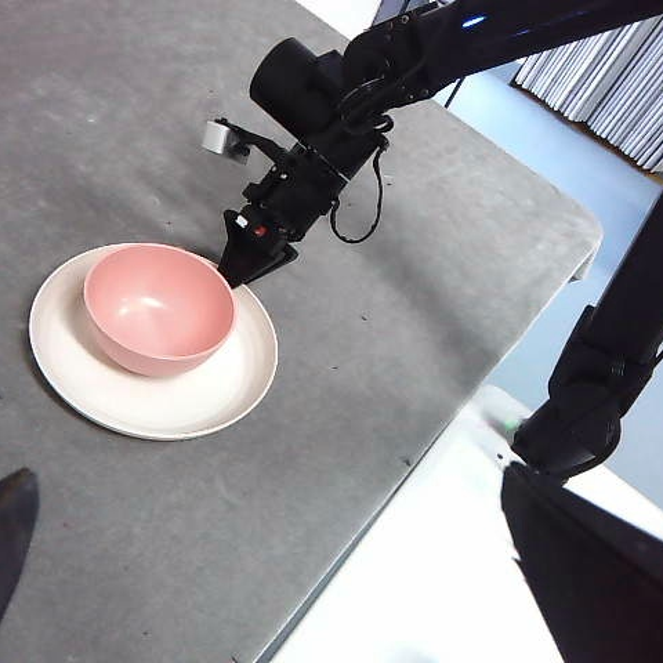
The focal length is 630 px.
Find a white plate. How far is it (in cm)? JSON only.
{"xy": [194, 404], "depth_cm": 50.6}
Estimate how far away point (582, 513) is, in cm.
9.9
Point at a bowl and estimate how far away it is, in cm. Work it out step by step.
Position in the image: (159, 304)
Opposite edges: (104, 255), (208, 359)
Apparent size = sqrt((208 - 104)**2 + (359 - 255)**2) = 147 px
Real size ~ 12.2 cm
Depth = focal length * real size / apparent size = 630 * 12.2 / 147 = 52.3 cm
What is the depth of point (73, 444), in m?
0.46
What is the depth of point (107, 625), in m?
0.39
